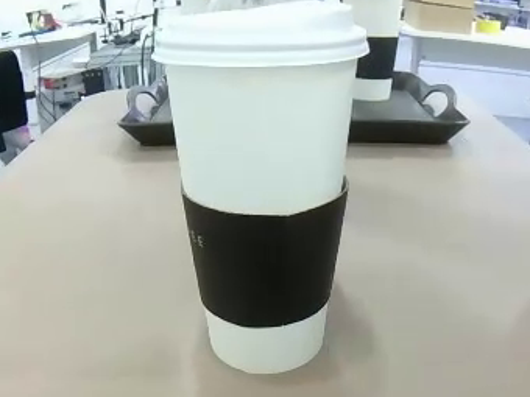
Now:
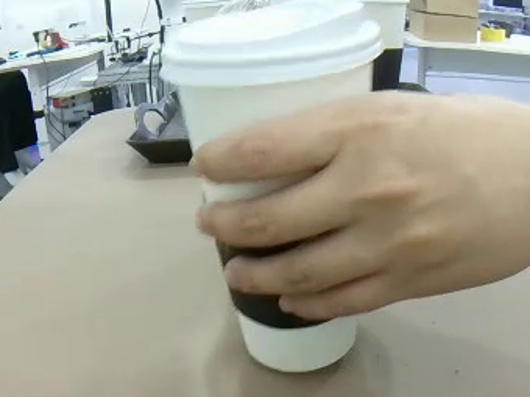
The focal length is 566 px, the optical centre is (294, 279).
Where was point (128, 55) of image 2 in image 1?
[121, 37]
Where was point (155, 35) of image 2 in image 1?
[148, 17]
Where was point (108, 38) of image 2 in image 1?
[101, 19]
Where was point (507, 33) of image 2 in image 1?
[502, 25]
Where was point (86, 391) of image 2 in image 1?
[75, 375]
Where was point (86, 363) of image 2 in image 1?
[75, 347]
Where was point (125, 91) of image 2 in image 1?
[117, 73]
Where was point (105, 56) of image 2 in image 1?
[97, 38]
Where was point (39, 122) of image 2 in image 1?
[30, 102]
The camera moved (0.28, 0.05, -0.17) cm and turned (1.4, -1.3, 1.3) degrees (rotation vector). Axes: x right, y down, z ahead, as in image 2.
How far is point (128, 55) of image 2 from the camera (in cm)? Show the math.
Match in image 1: (121, 37)
Lens distortion: too large to triangulate
Depth ≈ 247.6 cm
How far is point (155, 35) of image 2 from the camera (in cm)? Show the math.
Match in image 1: (148, 17)
Lens distortion: too large to triangulate
Depth ≈ 250.5 cm
